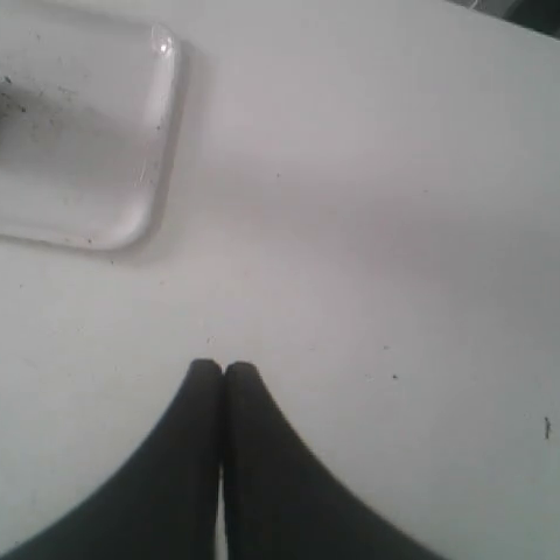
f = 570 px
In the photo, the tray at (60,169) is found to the left of the gripper.
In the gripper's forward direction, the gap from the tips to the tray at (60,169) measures 284 millimetres.
